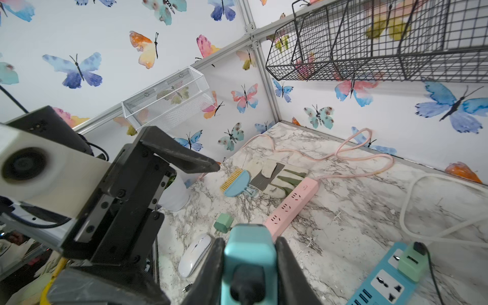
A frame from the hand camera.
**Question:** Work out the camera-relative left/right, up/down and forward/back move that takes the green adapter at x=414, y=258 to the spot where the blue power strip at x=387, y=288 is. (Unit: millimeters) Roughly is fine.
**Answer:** left 25 mm; down 57 mm; forward 20 mm

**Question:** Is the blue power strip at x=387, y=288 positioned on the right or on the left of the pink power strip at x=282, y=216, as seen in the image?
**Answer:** right

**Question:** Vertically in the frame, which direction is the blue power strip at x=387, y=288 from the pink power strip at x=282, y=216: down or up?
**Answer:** down

